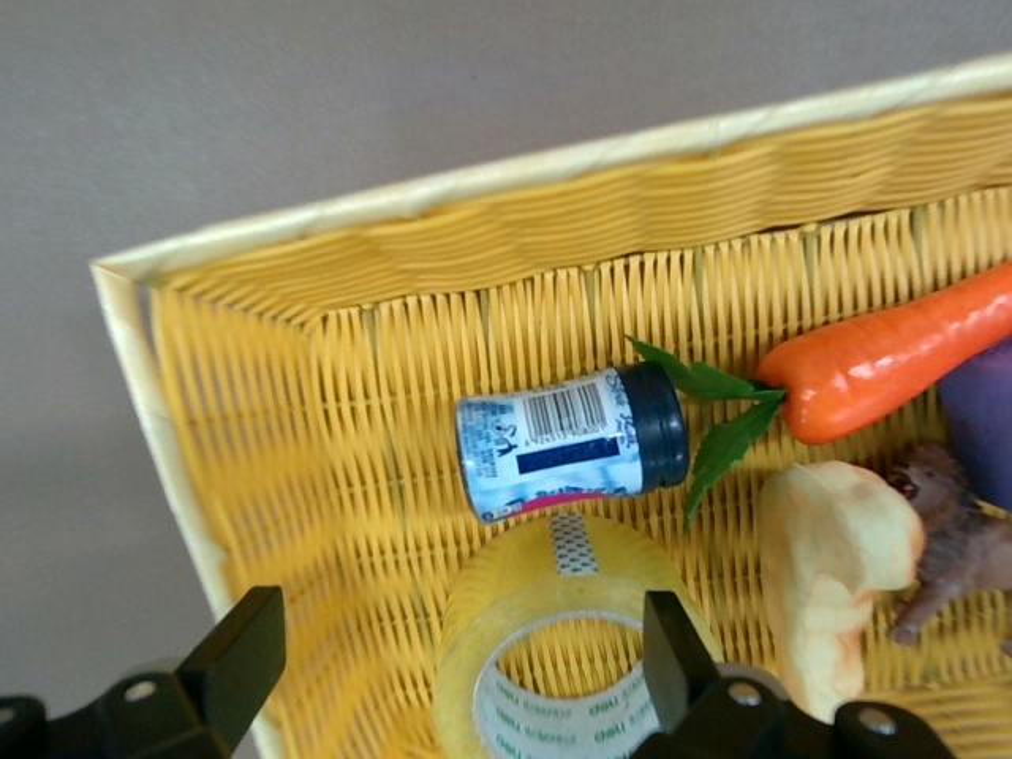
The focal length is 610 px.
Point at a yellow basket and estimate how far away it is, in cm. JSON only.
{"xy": [304, 354], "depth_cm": 24.4}
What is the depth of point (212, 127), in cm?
23.3
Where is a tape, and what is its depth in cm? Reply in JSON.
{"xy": [563, 568], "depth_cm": 22.2}
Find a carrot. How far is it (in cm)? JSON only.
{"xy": [848, 372], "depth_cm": 21.5}
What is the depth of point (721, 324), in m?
0.24
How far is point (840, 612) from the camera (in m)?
0.23
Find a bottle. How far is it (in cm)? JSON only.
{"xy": [595, 435], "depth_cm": 21.0}
